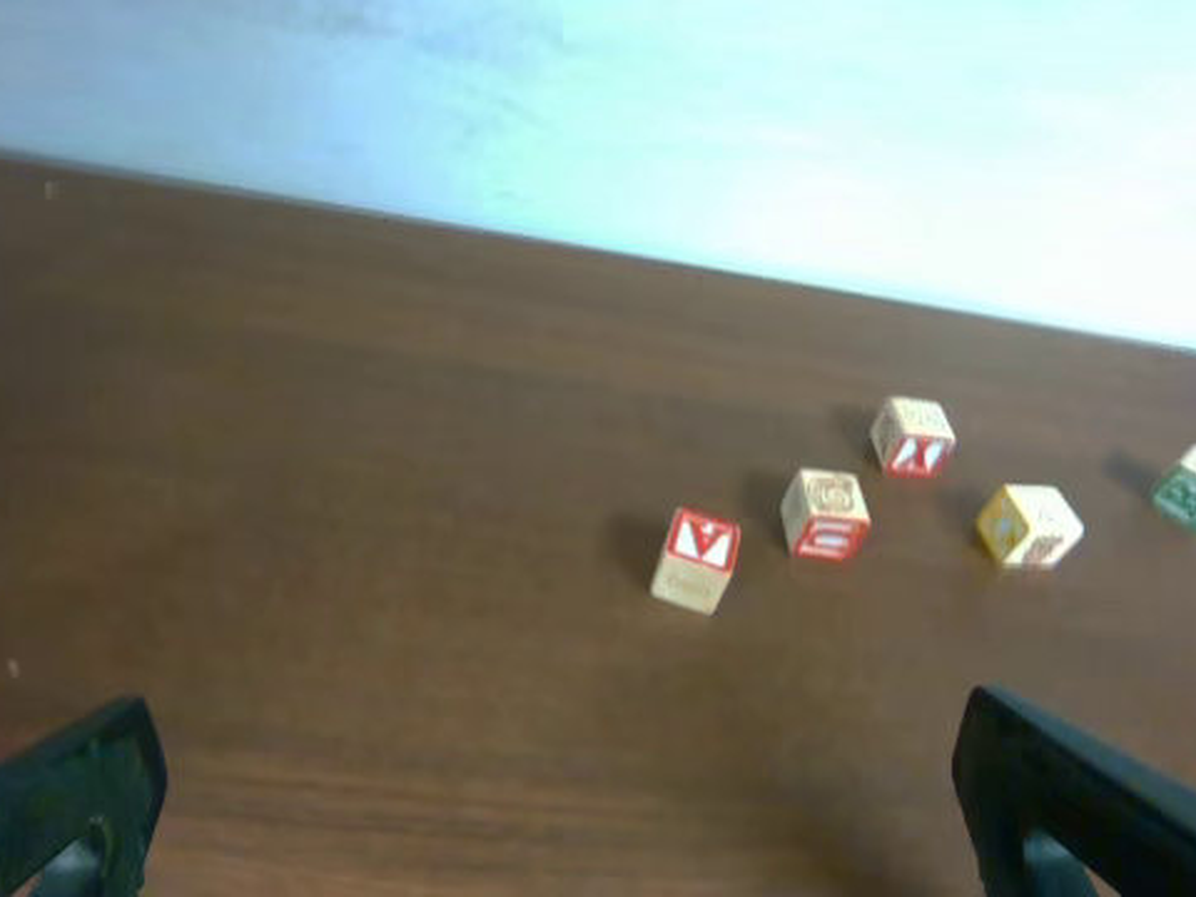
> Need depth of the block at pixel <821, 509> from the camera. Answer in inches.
15.1 inches or so.
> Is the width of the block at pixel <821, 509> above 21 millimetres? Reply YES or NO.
YES
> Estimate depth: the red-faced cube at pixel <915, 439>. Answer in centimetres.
About 44.0 centimetres from the camera.
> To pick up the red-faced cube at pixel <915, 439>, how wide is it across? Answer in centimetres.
Around 4.2 centimetres across.
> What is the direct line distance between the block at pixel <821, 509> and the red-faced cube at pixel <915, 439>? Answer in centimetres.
approx 9.5 centimetres
